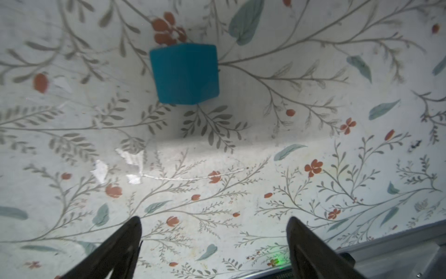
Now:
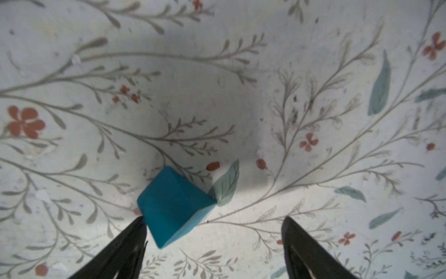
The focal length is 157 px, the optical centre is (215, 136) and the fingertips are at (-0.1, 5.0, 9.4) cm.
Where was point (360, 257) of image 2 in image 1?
[355, 153]
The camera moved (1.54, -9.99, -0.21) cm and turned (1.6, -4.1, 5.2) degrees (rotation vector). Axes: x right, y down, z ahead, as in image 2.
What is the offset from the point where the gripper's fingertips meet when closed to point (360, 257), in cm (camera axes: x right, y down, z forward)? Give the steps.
Same point in image 1: (355, 153)
Lens distortion: small
With the camera's turn undone = (355, 153) rotated by (-1.6, 4.1, -5.2) degrees = (378, 145)
Disparity in y = 145 - 257 = -112 px
Pixels from centre = 145 - 136 = 9 px
Depth = (focal length * move down - pixels from centre * move ahead) / disparity = (157 * (-9.99) - 9 * (-0.21)) / (-112) = (-1568.43 - (-1.89)) / (-112) = -1566.54 / (-112) = 14.0 cm
Right of the camera ~ 13.0 cm
Down from the camera ~ 10.2 cm
Offset = (right, down, depth) - fingertips = (13.0, 10.2, 14.0) - (-0.1, 5.0, 9.4) = (13.1, 5.2, 4.6) cm
Between the fingers? no
